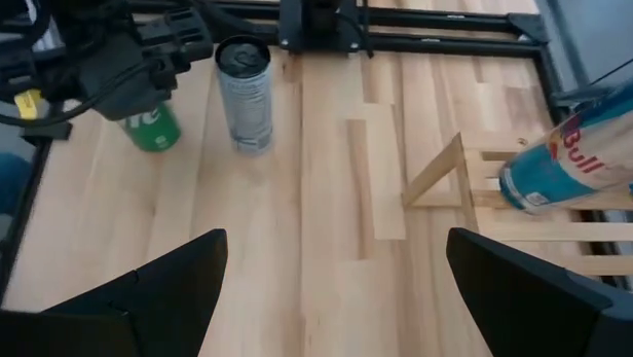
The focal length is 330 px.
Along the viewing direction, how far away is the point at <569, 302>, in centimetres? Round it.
6 centimetres

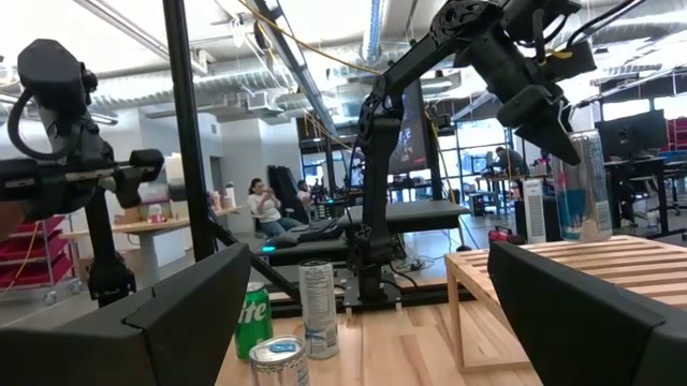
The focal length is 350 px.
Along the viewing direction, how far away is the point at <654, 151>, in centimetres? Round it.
353 centimetres

